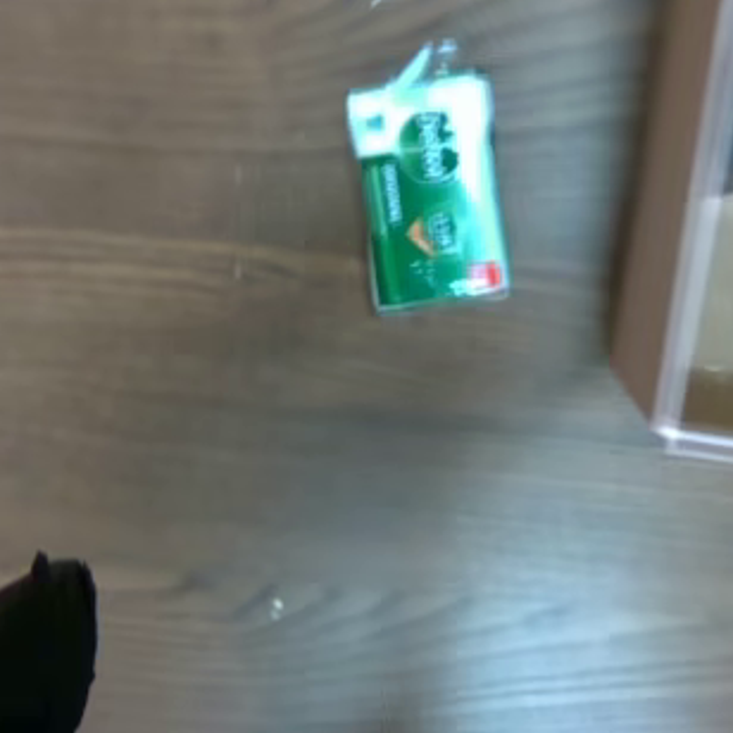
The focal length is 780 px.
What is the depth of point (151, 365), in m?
0.354
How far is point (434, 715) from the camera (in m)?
0.380
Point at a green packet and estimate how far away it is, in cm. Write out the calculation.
Location: (422, 120)
Edge pixels: (363, 184), (493, 168)
Size in the image = √((493 − 363)² + (184 − 168)²) = 131 px
Actual size ≈ 5.2 cm
Depth = focal length × actual size ÷ size in the image = 780 × 5.2 ÷ 131 = 31.0 cm
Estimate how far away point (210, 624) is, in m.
0.376
